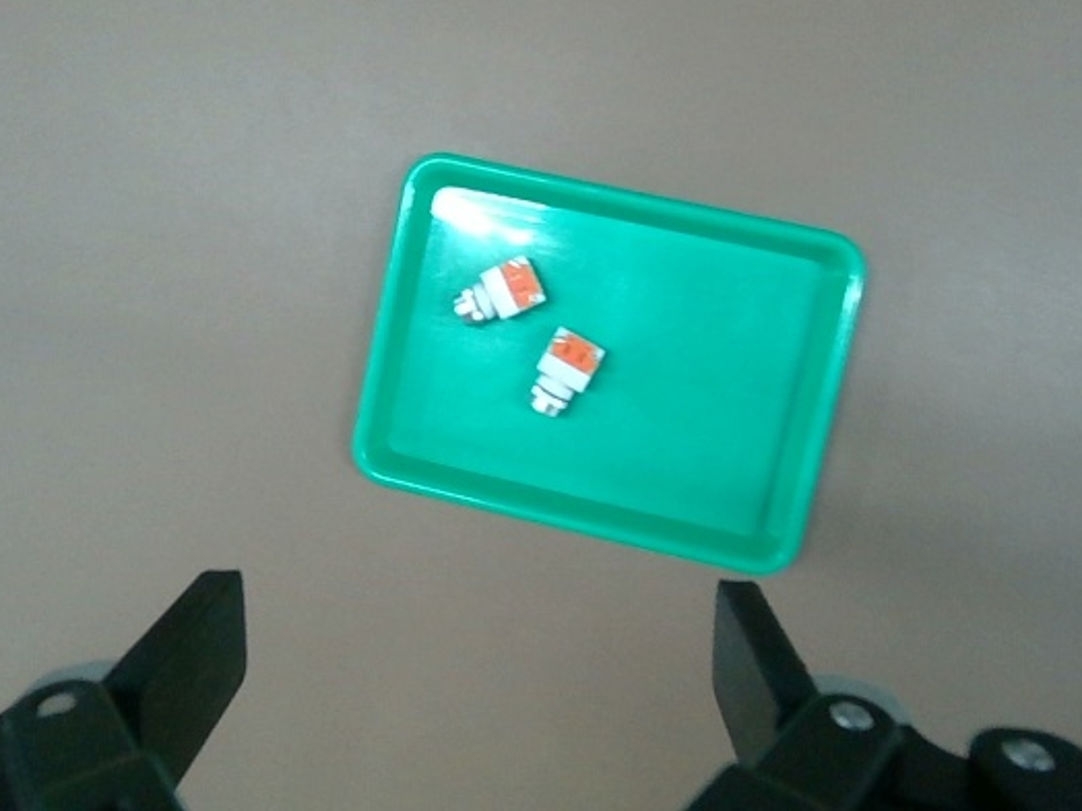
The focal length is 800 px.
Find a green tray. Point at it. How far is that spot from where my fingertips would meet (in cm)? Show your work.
Where the fingertips would meet: pixel (480, 627), depth ~ 16.4 cm
Green tray: pixel (686, 455), depth ~ 60.6 cm
Forward = object depth - fingertip depth = 60.6 - 16.4 = 44.2 cm
Right of the fingertips ~ 12.8 cm
Down from the fingertips ~ 3.6 cm
Straight-line distance = sqrt(forward**2 + right**2 + down**2) = sqrt(44.2**2 + 12.8**2 + 3.6**2) = 46.2 cm
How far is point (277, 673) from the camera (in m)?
0.649
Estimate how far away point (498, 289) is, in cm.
58.0
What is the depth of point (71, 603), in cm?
66.4
